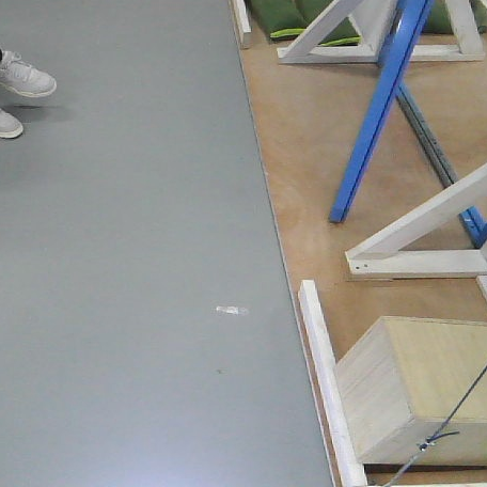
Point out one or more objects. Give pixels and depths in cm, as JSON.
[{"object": "wooden platform base", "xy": [464, 106], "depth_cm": 205.2}]
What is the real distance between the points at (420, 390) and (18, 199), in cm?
131.3
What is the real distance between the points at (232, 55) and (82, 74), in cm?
66.8
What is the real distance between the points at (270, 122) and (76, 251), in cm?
90.3
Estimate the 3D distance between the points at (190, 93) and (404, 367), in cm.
145.7
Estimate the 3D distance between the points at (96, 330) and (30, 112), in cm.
103.0
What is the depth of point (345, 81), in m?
2.20
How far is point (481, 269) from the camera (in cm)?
148.0
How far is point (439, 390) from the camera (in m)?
0.99
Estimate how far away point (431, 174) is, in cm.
178.8
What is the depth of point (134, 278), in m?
1.56
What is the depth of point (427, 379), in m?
1.00
